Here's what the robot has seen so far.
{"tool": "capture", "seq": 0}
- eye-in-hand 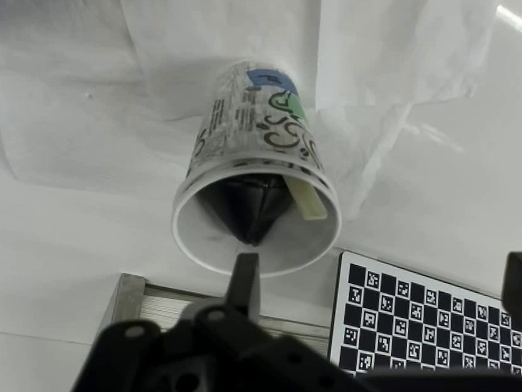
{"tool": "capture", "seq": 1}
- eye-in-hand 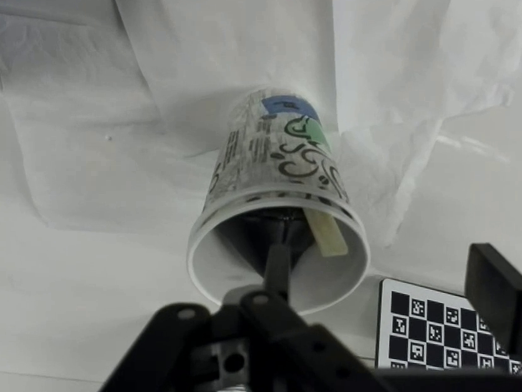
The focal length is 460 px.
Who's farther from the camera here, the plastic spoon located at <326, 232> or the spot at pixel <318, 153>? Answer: the spot at pixel <318, 153>
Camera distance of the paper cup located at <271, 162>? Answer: around 221 mm
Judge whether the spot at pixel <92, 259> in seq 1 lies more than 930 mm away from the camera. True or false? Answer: false
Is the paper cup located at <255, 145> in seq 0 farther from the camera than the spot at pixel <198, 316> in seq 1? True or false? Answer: true
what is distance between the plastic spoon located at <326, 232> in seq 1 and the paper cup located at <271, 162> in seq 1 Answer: around 49 mm
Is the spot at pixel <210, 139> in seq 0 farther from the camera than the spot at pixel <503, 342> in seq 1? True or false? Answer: true
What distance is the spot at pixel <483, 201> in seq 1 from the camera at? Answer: around 364 mm
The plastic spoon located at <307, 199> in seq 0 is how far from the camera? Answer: around 210 mm
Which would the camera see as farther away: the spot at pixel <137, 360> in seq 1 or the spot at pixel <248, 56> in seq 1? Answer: the spot at pixel <248, 56> in seq 1
